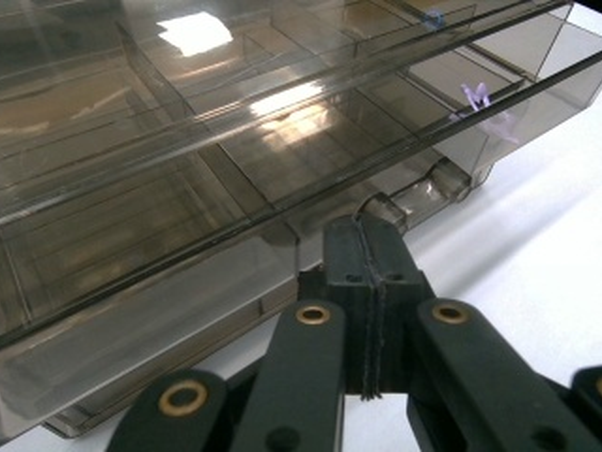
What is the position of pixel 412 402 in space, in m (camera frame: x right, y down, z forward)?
(0.021, 0.033, 0.076)

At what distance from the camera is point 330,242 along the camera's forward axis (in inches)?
3.83

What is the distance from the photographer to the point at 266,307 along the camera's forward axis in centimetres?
17.4

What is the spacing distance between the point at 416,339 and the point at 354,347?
13 mm

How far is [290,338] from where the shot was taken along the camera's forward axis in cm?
6.7

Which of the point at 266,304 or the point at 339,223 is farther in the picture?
the point at 266,304

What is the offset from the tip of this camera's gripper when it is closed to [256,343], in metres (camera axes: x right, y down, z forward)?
(-0.032, 0.043, 0.063)

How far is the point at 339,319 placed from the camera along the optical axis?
0.072 meters

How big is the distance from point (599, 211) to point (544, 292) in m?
0.076

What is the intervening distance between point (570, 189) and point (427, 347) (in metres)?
0.229

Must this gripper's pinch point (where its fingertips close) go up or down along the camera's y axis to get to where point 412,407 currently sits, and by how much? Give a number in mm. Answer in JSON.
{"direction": "down", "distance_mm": 27}

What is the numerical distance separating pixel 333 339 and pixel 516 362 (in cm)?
2.7

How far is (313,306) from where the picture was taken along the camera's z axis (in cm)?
7.5

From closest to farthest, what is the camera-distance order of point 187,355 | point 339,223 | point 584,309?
point 339,223 → point 187,355 → point 584,309

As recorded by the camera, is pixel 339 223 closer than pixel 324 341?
No

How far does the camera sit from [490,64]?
18.2 centimetres

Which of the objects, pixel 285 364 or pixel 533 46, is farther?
pixel 533 46

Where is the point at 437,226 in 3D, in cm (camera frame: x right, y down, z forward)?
(7.4, 0.1, 22.0)

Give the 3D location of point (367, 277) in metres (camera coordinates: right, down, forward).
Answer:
(0.013, 0.010, 0.082)

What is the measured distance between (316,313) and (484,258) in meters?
0.161

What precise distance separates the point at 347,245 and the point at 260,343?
3.84 inches

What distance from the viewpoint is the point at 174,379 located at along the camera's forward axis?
0.062 m

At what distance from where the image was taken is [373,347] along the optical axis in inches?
3.18

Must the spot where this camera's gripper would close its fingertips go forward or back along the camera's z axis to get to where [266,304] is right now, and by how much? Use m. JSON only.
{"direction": "forward", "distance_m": 0.059}

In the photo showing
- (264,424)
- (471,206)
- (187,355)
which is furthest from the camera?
(471,206)

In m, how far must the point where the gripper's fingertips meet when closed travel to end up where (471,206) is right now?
0.146

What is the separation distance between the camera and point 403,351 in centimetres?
8.0
